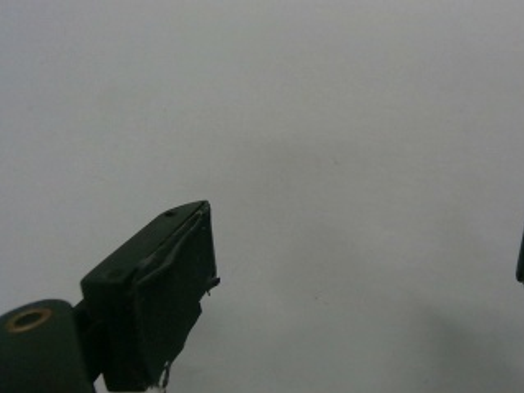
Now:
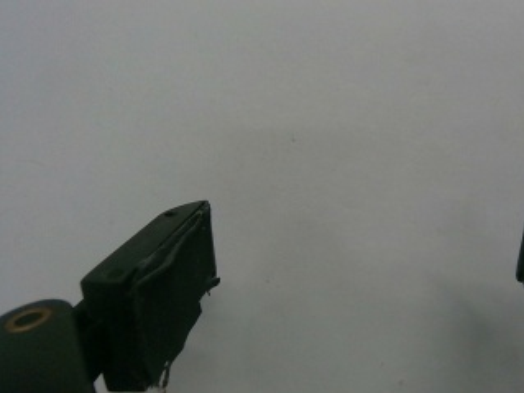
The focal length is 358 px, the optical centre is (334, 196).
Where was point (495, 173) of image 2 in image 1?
out of view
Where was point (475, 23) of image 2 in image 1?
[507, 51]
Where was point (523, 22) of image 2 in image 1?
out of view
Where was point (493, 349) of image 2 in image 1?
out of view
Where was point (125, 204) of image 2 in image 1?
hidden
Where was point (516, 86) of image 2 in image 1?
out of view
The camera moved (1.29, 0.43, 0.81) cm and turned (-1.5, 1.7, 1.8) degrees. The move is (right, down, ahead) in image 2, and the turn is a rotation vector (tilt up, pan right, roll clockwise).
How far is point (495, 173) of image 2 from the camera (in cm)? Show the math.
Same point in image 1: out of view, so can't triangulate
Depth by eye ~ 15.1 cm
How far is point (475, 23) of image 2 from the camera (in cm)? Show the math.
Same point in image 1: (507, 51)
Lens distortion: small
Corrected for the turn = (507, 51) rotated by (1.5, -1.7, -1.8) degrees = (491, 37)
Disparity in x = 491 - 475 = 16 px
Pixels from centre = 491 - 334 = 157 px
Depth = (focal length * move right - pixels from centre * move ahead) / disparity = (358 * 1.29 - 157 * 0.81) / 16 = (461.82 - 127.17) / 16 = 334.65 / 16 = 20.9 cm
